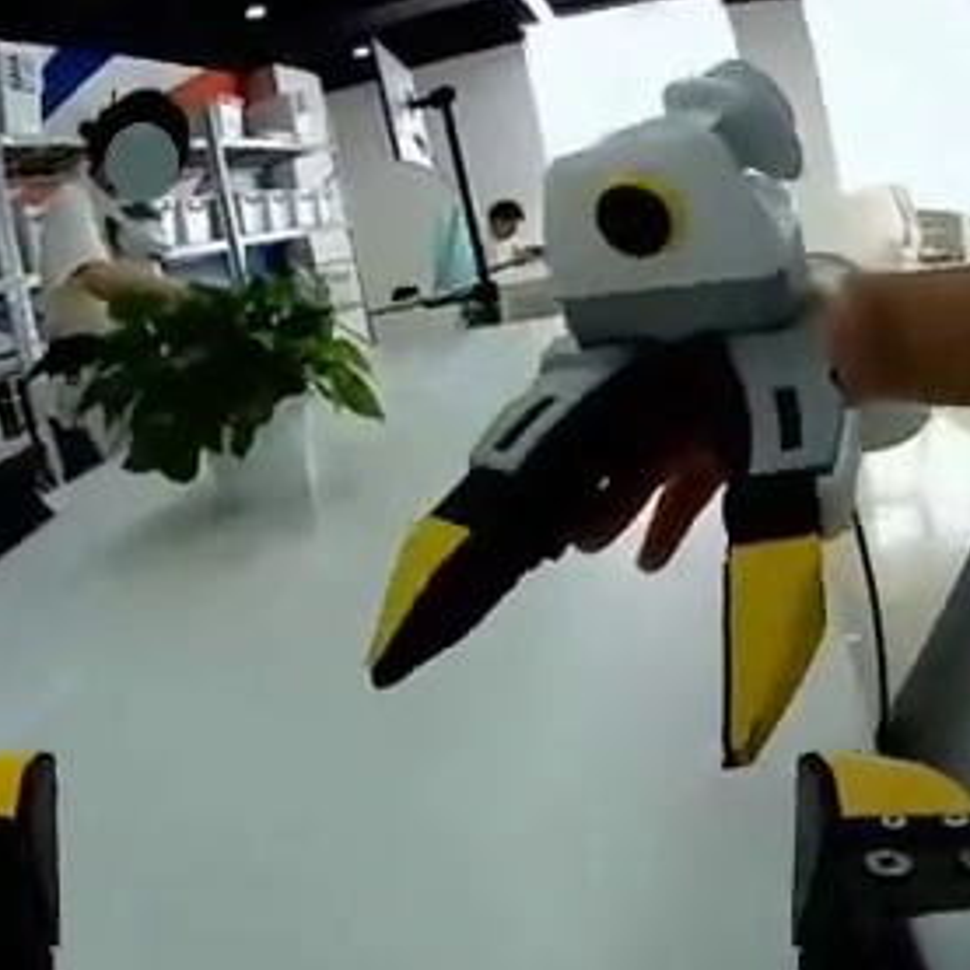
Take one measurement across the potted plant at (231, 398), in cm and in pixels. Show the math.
Real span: about 26.0 cm
Opposite edges: (224, 288), (239, 497)
Span in pixels = sqrt((239 - 224)^2 + (497 - 288)^2) = 210 px
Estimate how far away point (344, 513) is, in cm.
82.3
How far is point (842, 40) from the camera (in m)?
4.590
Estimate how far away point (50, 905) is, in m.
0.079
